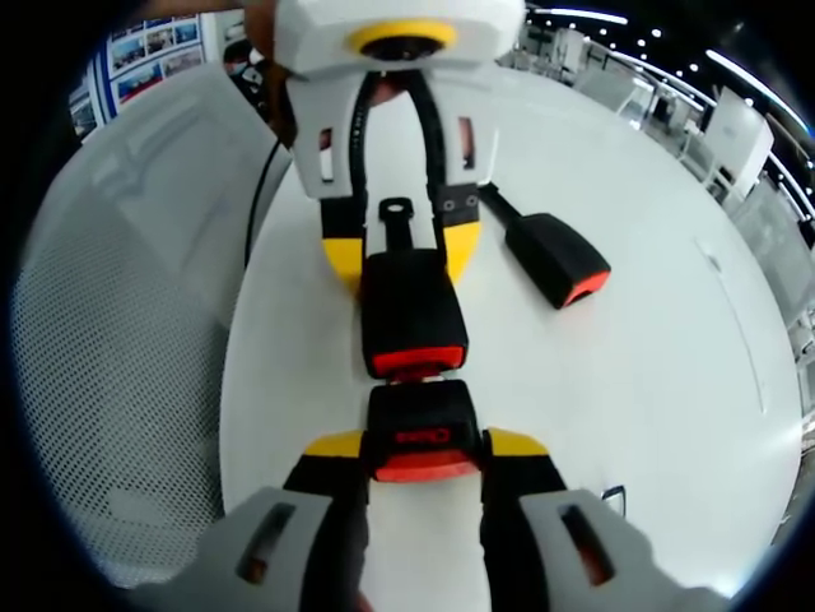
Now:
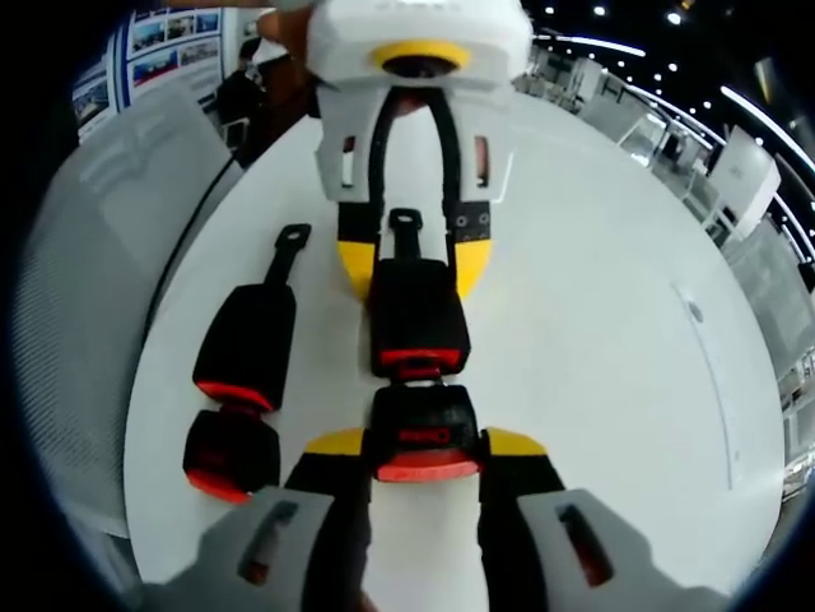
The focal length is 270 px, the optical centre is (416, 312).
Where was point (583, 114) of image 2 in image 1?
[578, 85]
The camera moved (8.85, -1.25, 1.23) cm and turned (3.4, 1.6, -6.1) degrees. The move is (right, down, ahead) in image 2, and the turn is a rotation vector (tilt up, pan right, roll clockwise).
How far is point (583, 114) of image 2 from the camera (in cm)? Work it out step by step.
Same point in image 1: (578, 85)
Lens distortion: too large to triangulate
Estimated depth ≈ 103.5 cm
